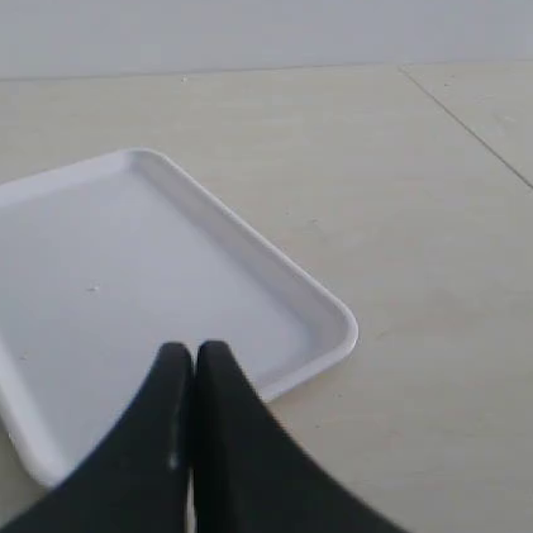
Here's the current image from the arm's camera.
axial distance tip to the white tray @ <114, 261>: 10.8 in
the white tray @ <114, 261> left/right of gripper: left
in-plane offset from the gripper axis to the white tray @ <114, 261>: left: 2.0 in, down: 3.8 in
